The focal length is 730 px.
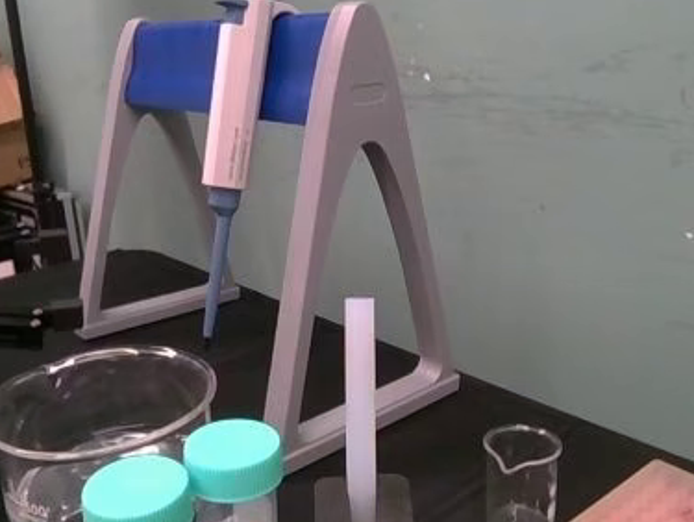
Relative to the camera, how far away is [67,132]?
5.486 feet

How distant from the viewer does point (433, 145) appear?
870mm

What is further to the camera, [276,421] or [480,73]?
[480,73]

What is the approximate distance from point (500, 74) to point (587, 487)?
484mm

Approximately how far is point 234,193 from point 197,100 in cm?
11.4

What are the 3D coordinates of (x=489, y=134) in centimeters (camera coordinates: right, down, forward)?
(15.6, -14.0, 80.8)

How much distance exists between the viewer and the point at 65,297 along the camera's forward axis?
75.2 centimetres

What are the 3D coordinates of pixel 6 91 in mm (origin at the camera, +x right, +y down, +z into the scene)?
(-813, -404, 1688)

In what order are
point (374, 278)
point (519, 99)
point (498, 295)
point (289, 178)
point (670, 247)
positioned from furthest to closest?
point (289, 178)
point (374, 278)
point (498, 295)
point (519, 99)
point (670, 247)

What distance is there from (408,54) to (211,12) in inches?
16.53

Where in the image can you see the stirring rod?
(359,432)

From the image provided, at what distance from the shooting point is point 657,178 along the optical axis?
2.247 ft

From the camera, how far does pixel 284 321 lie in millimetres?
434

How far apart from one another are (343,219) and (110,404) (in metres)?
0.70

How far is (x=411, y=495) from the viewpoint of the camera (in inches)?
16.67

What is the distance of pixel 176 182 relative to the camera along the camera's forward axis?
139.4cm

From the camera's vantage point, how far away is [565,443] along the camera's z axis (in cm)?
46.8

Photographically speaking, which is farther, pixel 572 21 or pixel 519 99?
pixel 519 99
